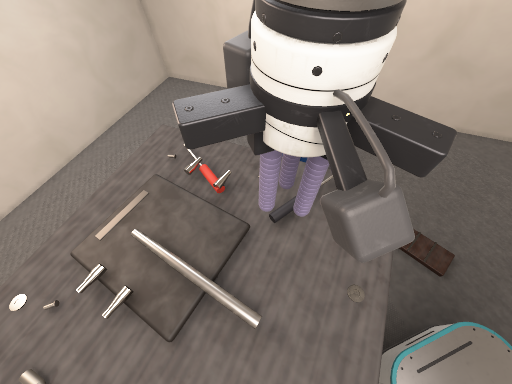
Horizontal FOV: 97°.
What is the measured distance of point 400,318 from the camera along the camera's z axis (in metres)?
1.125

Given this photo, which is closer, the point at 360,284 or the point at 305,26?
the point at 305,26

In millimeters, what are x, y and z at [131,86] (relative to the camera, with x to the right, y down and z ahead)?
(-1247, -1057, 2253)

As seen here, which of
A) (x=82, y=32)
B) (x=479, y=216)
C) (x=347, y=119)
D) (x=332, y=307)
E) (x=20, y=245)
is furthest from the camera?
(x=82, y=32)

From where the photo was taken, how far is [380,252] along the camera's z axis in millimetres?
81

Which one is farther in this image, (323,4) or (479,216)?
(479,216)

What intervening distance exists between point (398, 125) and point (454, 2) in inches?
75.70

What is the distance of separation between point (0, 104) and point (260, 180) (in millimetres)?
2157

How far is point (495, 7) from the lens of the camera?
1.252 meters

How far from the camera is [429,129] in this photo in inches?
4.33

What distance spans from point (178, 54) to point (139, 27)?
1.274 feet

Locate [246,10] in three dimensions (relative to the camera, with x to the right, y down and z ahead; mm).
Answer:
(-75, -1431, 1774)

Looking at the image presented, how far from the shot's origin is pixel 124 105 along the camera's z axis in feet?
7.368

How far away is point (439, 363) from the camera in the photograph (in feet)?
2.687

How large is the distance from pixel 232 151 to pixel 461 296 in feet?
4.531

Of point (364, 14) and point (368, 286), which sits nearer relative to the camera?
point (364, 14)

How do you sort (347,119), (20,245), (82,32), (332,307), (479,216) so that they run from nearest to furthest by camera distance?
(347,119) < (332,307) < (479,216) < (20,245) < (82,32)

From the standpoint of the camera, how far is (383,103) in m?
0.121

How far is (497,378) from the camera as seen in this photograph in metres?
0.785

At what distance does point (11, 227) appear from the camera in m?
1.591

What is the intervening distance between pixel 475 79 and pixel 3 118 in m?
3.174

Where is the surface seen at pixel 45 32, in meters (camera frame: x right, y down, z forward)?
(-1.451, -1.099, 1.550)

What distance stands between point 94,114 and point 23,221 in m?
1.012
